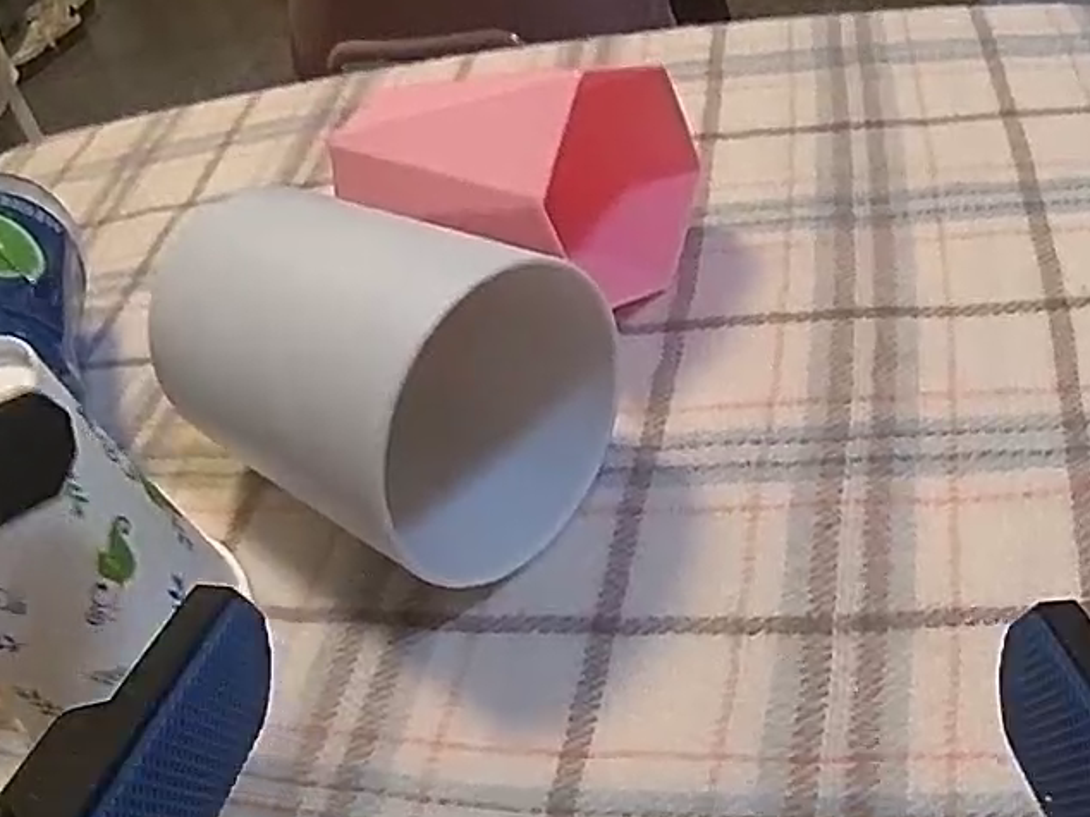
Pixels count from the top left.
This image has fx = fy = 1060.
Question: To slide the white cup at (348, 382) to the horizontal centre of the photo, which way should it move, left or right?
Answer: right

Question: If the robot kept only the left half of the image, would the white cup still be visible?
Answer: yes

